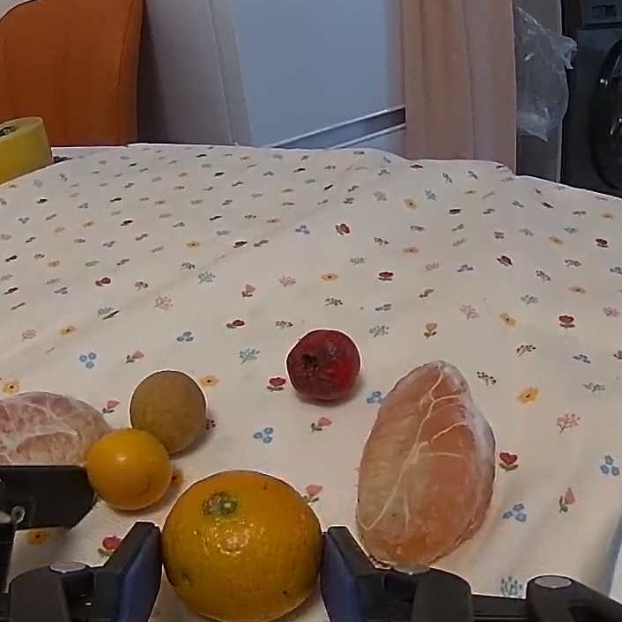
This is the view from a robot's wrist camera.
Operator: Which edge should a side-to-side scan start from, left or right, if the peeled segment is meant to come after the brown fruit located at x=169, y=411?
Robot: Left
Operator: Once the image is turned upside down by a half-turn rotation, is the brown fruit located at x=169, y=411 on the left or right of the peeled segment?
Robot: Right
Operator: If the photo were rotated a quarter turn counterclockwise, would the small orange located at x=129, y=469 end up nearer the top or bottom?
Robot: Bottom
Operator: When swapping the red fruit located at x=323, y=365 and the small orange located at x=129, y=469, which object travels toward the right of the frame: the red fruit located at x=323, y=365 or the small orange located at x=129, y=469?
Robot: The small orange
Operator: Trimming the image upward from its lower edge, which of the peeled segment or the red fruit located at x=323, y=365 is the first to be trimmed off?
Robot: The peeled segment
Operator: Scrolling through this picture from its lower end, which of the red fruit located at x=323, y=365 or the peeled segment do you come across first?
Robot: The peeled segment
